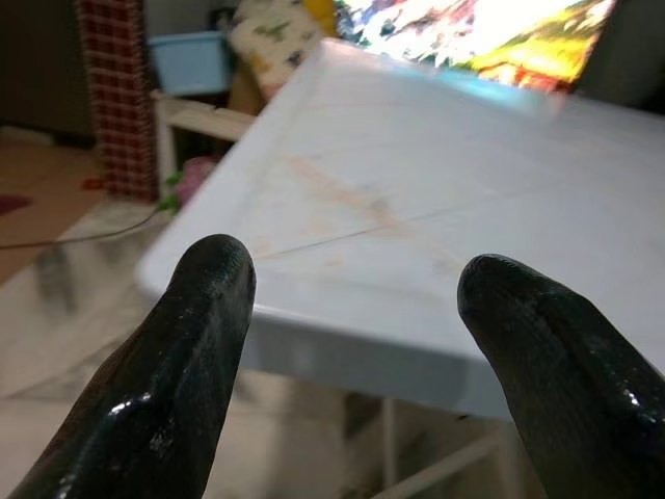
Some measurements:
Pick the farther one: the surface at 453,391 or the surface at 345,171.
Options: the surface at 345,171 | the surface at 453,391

the surface at 345,171

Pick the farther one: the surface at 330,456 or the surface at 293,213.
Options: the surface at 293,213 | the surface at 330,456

the surface at 330,456

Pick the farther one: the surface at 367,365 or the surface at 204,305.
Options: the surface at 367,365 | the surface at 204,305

the surface at 367,365

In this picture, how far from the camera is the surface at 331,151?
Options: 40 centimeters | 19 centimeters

40 centimeters

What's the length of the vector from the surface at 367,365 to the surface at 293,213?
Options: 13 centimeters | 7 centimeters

13 centimeters

